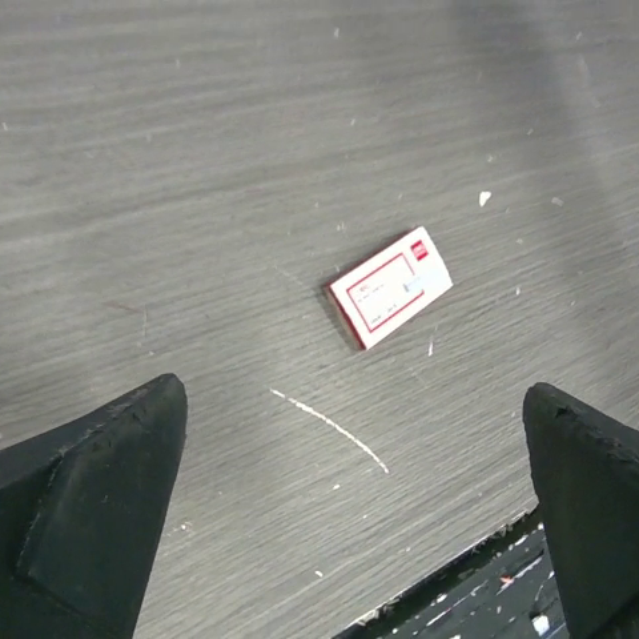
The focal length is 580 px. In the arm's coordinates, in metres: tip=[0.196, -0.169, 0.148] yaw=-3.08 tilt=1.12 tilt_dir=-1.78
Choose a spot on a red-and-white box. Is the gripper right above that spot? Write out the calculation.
Red-and-white box: at (401, 278)
Spot straight below the gripper: (215, 407)
Offset right in the image ~ 0.092 m
Offset up in the image ~ 0.069 m
Image right, in the arm's axes = (cos(yaw), sin(yaw)) = (cos(-3.08), sin(-3.08)) = (-0.998, -0.062)
Image up, in the arm's axes = (-sin(yaw), cos(yaw)) = (0.062, -0.998)
Move = offset right * image right + offset up * image up = 0.092 * (-0.998, -0.062) + 0.069 * (0.062, -0.998) = (-0.088, -0.075) m
Target = tip + move = (0.196, -0.169) + (-0.088, -0.075) = (0.108, -0.244) m
Length of the move = sqrt((-0.088)**2 + (-0.075)**2) = 0.116 m
Lined up (within 0.02 m)? 0.116 >= 0.02, so no
